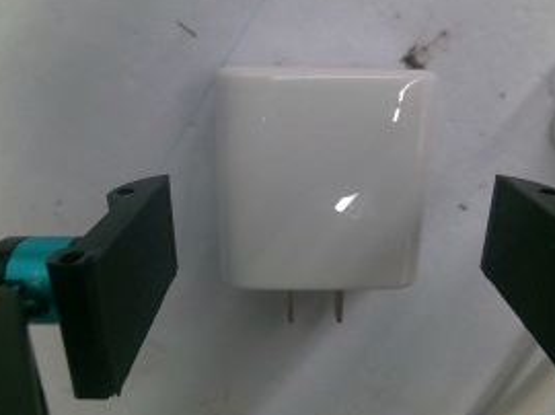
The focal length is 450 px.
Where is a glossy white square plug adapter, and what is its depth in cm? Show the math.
Pixel: (323, 128)
Opposite edges: (325, 70), (325, 288)
Size in the image = 288 - 70 = 218 px
Real size ~ 4.5 cm
Depth = focal length * real size / size in the image = 450 * 4.5 / 218 = 9.3 cm
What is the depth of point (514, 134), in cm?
11.8
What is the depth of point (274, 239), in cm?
9.3
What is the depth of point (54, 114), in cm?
11.3
